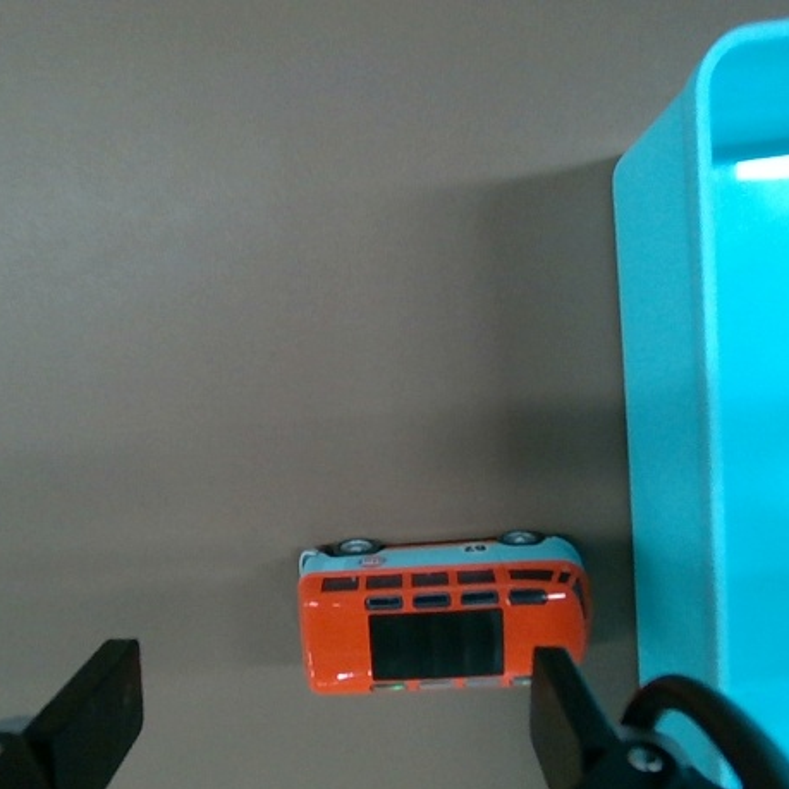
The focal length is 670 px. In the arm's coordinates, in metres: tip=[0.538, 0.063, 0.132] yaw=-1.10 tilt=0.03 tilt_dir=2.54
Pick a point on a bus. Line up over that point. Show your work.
Bus: pixel (442, 623)
Where the gripper would land: (364, 510)
Offset right in the picture: about 0.031 m
Offset up in the picture: about -0.029 m
Picture right, in the arm's axes = (cos(yaw), sin(yaw)) = (cos(-1.10), sin(-1.10)) = (0.454, -0.891)
Picture up, in the arm's axes = (-sin(yaw), cos(yaw)) = (0.891, 0.454)
Move = offset right * picture right + offset up * picture up = 0.031 * (0.454, -0.891) + (-0.029) * (0.891, 0.454) = (-0.012, -0.041) m
New position = tip + move = (0.538, 0.063) + (-0.012, -0.041) = (0.526, 0.022) m
Length of the move = sqrt((-0.012)^2 + (-0.041)^2) = 0.043 m
Lined up before the move (within 0.02 m)? 0.043 >= 0.02, so no
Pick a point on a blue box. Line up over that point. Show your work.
Blue box: pixel (664, 415)
Where the gripper would land: (364, 510)
Offset right in the picture: about 0.107 m
Offset up in the picture: about 0.050 m
Picture right, in the arm's axes = (cos(yaw), sin(yaw)) = (cos(-1.10), sin(-1.10)) = (0.454, -0.891)
Picture up, in the arm's axes = (-sin(yaw), cos(yaw)) = (0.891, 0.454)
Move = offset right * picture right + offset up * picture up = 0.107 * (0.454, -0.891) + 0.050 * (0.891, 0.454) = (0.093, -0.073) m
New position = tip + move = (0.538, 0.063) + (0.093, -0.073) = (0.631, -0.010) m
Length of the move = sqrt(0.093^2 + (-0.073)^2) = 0.118 m
Lined up before the move (within 0.02 m)? 0.118 >= 0.02, so no
